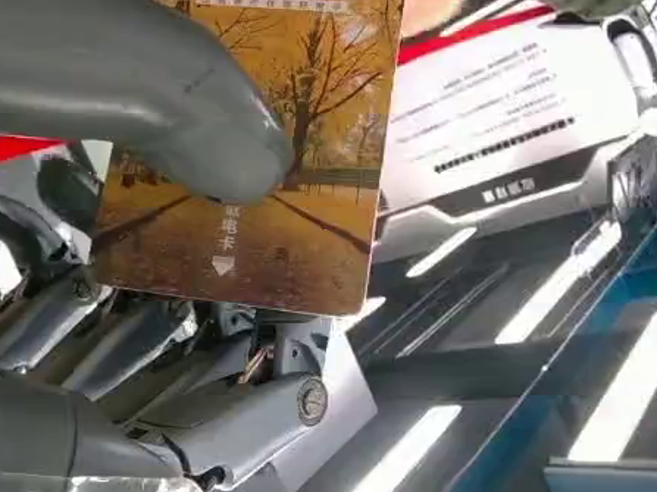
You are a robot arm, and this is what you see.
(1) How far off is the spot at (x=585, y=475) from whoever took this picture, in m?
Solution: 2.51
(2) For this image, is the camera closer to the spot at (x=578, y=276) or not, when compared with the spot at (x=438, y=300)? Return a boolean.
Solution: True
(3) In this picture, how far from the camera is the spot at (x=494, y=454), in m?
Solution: 2.93
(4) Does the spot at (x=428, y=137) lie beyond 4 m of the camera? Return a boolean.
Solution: True
